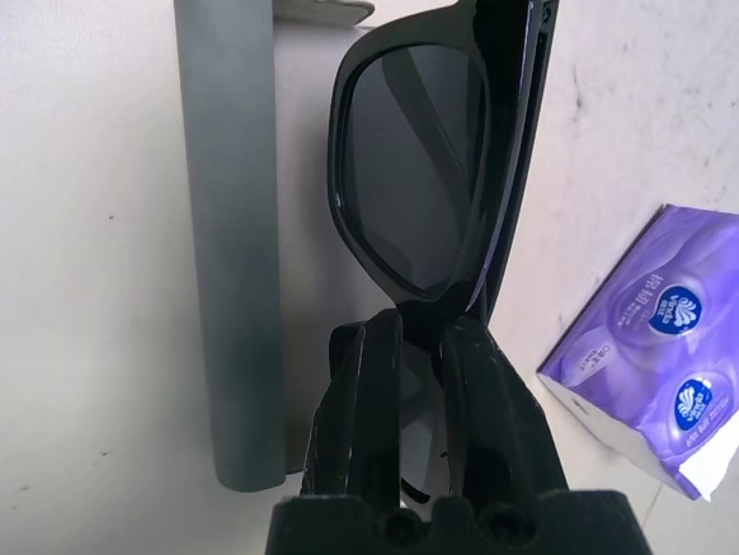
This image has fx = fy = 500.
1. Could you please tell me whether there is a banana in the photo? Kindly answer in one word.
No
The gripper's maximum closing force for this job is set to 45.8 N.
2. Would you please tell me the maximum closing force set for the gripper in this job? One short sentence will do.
The maximum closing force is set to 45.8 N.
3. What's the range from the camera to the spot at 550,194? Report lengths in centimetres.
23.1 centimetres
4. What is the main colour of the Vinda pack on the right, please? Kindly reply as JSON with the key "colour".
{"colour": "purple"}
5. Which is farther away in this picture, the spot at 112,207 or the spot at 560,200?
The spot at 560,200
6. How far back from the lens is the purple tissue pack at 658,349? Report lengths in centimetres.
22.5 centimetres
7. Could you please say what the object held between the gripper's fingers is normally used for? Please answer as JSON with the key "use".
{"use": "shielding the eyes from bright sunlight"}
